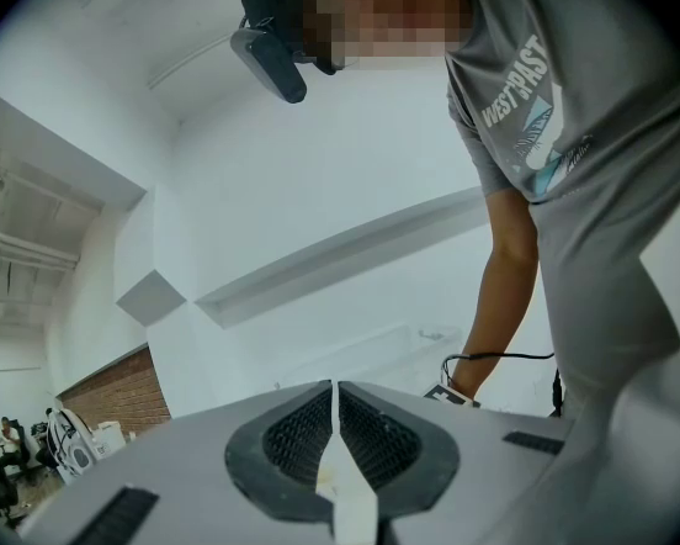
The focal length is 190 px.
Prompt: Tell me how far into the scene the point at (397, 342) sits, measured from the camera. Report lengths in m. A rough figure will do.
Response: I'd say 0.75 meters.

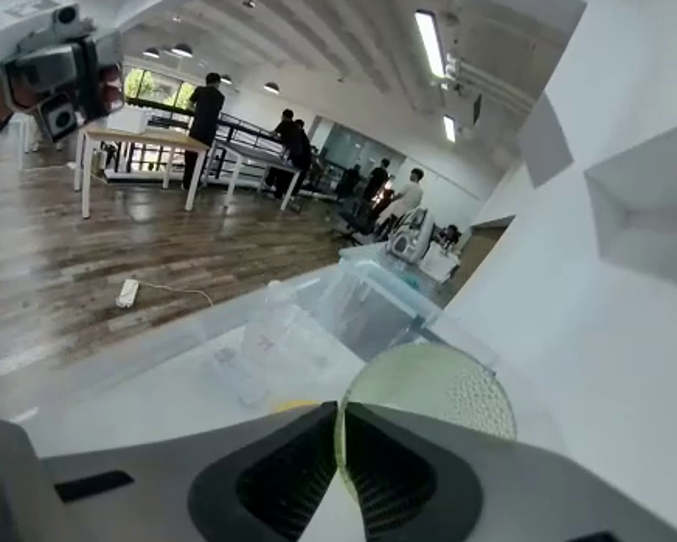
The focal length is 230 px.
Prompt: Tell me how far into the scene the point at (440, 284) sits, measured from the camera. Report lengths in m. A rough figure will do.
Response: I'd say 1.77 meters.

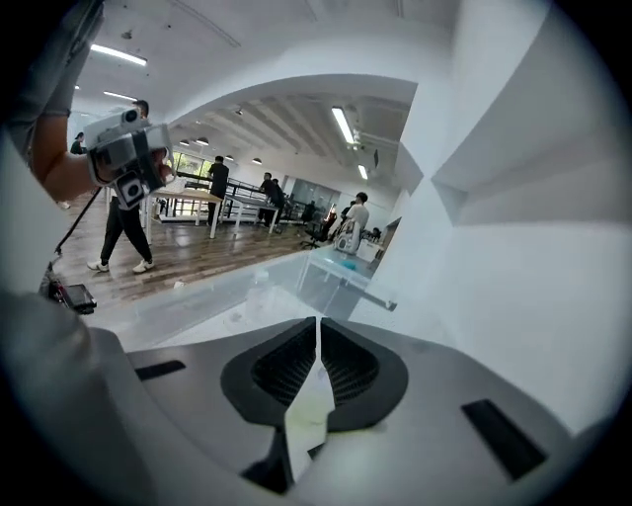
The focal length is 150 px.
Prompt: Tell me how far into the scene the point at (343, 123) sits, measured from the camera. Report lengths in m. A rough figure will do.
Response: I'd say 2.23 meters.

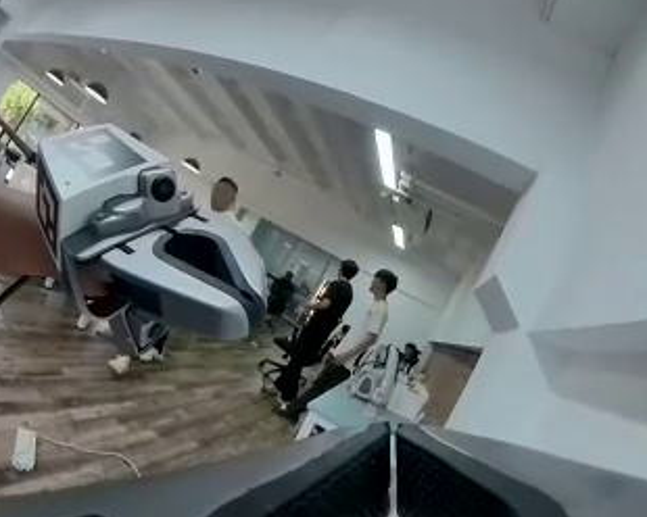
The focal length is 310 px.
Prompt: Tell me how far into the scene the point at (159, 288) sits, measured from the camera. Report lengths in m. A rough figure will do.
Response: I'd say 0.18 meters.

